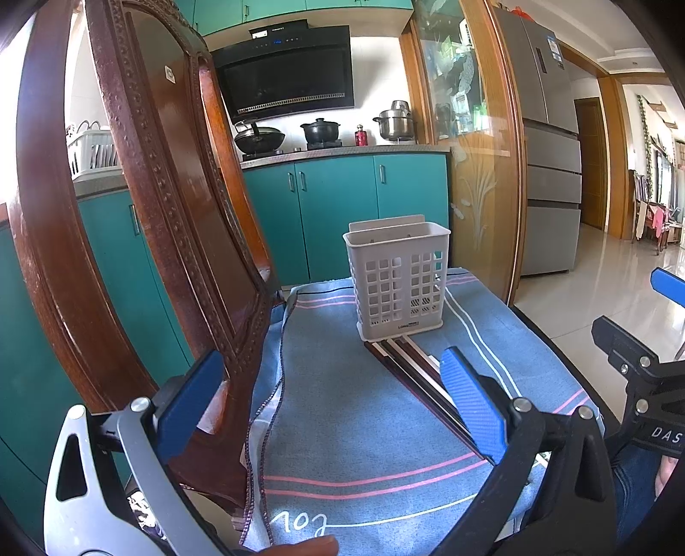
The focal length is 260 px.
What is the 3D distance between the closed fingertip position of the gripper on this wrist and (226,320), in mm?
153

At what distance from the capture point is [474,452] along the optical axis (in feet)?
0.606

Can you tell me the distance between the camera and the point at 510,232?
2.739ft

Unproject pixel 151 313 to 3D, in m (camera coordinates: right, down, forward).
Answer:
(-0.585, 0.119, 0.708)

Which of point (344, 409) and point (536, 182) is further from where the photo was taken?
point (536, 182)

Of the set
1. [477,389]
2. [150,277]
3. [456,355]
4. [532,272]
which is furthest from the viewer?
[532,272]

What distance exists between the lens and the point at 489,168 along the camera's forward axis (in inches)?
36.21

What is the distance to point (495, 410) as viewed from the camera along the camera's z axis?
62mm

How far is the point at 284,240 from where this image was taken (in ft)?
4.764

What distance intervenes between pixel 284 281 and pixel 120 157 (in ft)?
4.658

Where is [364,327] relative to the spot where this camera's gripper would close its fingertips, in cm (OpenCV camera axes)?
(4.9, 4.1, 25.4)

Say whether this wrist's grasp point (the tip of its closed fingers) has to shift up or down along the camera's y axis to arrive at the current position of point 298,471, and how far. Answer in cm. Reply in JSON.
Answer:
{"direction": "down", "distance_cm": 14.4}

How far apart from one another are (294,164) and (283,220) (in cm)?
31.8

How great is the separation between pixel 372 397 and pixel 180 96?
0.436 metres

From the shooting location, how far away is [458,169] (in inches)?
47.63

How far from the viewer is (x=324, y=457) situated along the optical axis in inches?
8.26

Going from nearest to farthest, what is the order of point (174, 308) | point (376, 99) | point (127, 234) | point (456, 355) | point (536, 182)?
point (456, 355)
point (174, 308)
point (127, 234)
point (536, 182)
point (376, 99)

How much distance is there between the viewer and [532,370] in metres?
0.247

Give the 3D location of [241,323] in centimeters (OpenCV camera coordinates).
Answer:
(-10.0, 5.2, 27.9)

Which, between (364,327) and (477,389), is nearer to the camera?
(477,389)

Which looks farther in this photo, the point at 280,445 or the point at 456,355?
the point at 280,445

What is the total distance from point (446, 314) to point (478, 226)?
91.7 cm

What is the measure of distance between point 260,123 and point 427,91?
3.897 ft

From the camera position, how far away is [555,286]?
48.01 inches

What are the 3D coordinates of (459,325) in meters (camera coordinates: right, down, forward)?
(0.201, 0.077, 0.376)

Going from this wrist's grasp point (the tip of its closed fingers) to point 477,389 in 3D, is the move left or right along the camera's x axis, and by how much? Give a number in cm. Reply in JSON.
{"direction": "right", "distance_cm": 5.1}

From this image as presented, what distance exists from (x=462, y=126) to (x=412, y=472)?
1426mm
